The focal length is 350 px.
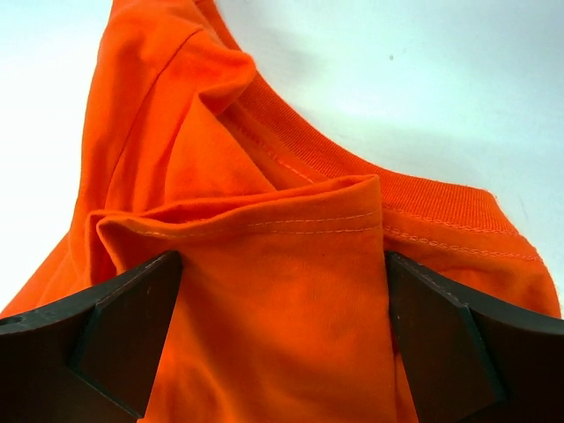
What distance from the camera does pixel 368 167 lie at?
0.146 meters

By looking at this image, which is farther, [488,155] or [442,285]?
[488,155]

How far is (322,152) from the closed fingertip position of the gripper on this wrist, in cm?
4.9

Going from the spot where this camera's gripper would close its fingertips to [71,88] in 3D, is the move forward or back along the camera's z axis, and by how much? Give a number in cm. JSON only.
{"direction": "forward", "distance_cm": 5.6}

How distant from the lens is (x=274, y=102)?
0.516ft

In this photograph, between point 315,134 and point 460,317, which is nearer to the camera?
point 460,317

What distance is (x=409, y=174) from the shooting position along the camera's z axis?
156 mm

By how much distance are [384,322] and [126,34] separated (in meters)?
0.160

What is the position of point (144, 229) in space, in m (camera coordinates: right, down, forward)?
(-0.052, 0.008, 0.136)

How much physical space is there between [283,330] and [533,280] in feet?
0.298

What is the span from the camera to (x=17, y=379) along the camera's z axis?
0.060 meters

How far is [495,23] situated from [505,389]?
0.519 ft

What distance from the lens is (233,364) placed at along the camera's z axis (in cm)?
13.4

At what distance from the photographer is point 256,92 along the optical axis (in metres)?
0.158

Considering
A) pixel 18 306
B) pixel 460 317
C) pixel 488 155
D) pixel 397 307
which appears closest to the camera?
pixel 460 317

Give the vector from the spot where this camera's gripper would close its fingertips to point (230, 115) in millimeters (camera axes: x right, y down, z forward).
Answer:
(-22, -64, 7)

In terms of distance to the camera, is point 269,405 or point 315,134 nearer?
point 269,405

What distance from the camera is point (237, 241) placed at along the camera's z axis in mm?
134

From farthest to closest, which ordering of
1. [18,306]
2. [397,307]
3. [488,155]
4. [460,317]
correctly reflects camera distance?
[18,306], [488,155], [397,307], [460,317]

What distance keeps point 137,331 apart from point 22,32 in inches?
8.78

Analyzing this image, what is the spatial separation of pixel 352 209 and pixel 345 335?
46mm

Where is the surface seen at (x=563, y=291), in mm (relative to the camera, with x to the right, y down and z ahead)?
(114, 33, 137)

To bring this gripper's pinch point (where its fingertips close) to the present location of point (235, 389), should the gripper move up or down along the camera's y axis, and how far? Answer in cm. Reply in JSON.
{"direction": "down", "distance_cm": 4.9}

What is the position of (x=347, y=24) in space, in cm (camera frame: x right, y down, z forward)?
(3.4, -9.2, 17.0)

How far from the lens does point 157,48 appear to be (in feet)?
0.497

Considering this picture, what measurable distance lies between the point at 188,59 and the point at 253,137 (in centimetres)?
4.4

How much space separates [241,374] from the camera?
13.4 cm
